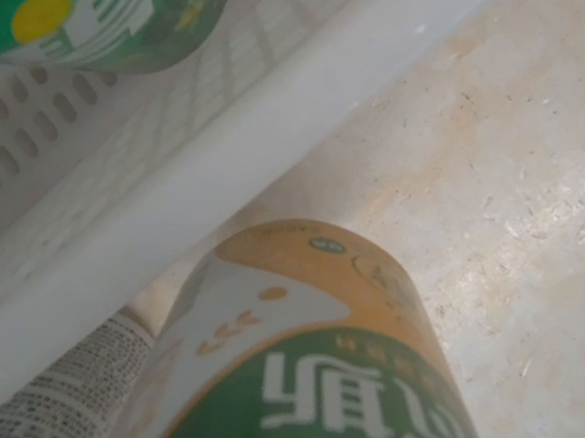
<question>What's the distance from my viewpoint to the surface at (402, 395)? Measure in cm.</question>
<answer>It's about 8.2 cm away.</answer>
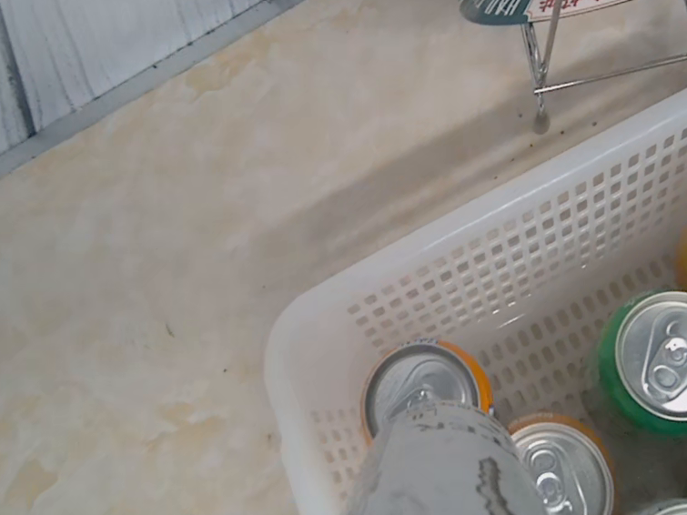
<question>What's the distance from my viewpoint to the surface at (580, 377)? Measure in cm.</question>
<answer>It's about 36.3 cm away.</answer>
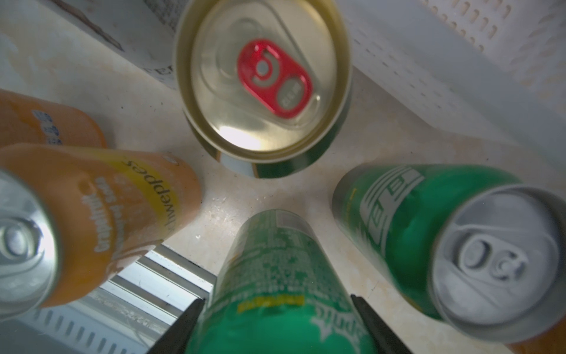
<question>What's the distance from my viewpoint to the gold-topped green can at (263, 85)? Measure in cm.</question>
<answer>It's about 6.2 cm away.</answer>
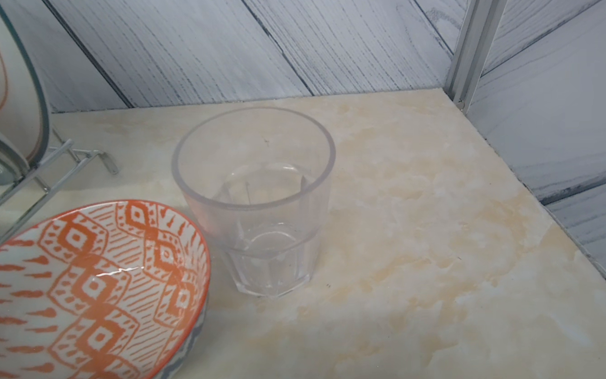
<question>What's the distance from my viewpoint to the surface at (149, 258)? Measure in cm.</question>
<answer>It's about 19.4 cm away.</answer>
